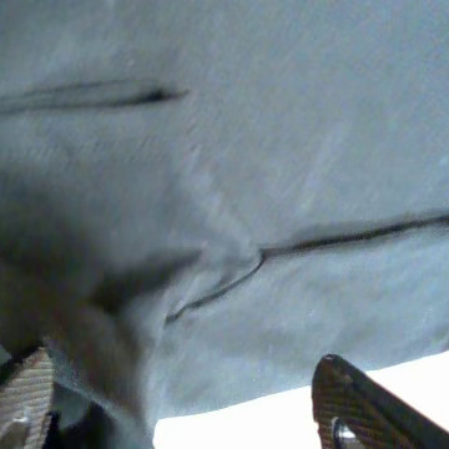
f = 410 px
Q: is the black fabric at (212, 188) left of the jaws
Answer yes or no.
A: No.
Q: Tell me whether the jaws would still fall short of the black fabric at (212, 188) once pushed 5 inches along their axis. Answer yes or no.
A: No.
